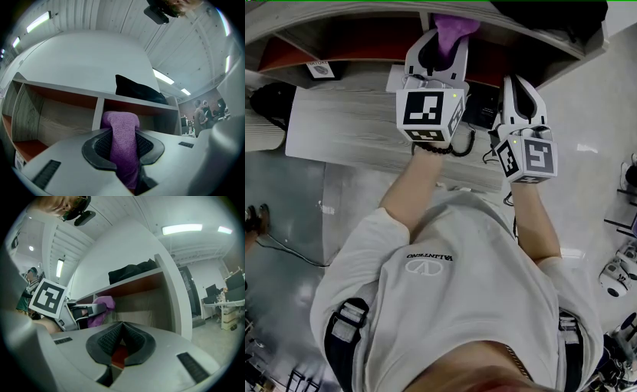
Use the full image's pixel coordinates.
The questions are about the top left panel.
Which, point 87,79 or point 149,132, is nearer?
point 149,132

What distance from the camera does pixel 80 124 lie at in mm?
173

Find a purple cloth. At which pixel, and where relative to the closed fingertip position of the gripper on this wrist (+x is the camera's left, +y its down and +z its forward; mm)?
(124, 143), offset (6, 13, -40)

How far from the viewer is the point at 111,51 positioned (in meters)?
0.407

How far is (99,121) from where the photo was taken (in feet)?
0.298

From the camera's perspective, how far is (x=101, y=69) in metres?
0.298

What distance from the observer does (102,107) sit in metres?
0.095

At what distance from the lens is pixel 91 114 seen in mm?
198

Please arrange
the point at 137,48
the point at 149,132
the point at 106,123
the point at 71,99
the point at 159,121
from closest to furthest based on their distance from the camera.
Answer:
the point at 149,132, the point at 106,123, the point at 71,99, the point at 159,121, the point at 137,48

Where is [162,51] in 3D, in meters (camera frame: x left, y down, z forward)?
(-1.107, -1.291, 1.135)

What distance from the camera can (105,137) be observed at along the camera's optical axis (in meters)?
0.065

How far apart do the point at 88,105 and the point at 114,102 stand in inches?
3.98

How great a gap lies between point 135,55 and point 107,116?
0.616 m

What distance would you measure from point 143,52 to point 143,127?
82.2 cm

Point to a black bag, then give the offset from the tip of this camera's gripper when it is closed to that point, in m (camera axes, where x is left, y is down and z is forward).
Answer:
(140,90), offset (-0.056, -0.081, 0.094)

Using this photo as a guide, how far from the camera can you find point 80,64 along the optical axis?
26.8 centimetres

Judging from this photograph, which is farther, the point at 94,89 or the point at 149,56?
the point at 149,56

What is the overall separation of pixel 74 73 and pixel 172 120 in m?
0.491

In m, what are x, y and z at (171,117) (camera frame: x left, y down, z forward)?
(-0.191, 0.076, 0.177)
